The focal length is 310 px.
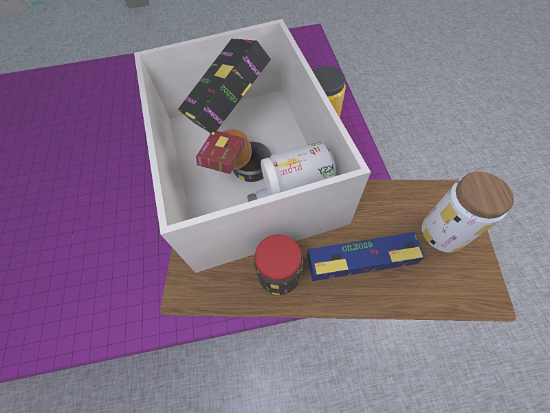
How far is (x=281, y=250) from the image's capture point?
46.6cm

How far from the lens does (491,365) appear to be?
1.06 m

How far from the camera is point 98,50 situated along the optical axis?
200.9 cm

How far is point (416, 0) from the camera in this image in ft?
6.99

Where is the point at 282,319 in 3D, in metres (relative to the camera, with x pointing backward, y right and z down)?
(-0.511, 0.012, 0.187)

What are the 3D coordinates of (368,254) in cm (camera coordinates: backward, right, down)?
(-51.8, 15.8, 8.0)

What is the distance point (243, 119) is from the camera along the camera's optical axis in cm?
72.4

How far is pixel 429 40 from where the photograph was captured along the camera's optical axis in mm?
1916

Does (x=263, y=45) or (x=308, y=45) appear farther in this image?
(x=308, y=45)

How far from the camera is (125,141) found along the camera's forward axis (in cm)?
71.4

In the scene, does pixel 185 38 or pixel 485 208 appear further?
pixel 185 38

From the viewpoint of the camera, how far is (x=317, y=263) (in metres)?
0.51

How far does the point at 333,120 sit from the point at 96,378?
119.9cm

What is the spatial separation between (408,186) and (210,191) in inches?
15.84

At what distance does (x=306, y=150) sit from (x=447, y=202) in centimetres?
23.1

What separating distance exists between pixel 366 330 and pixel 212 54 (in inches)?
40.17

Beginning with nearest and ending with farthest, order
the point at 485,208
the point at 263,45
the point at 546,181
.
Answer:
the point at 485,208 < the point at 263,45 < the point at 546,181

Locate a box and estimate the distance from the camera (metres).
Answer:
[221, 152], 0.505 metres

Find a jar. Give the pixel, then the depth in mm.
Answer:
(278, 263), 456 mm
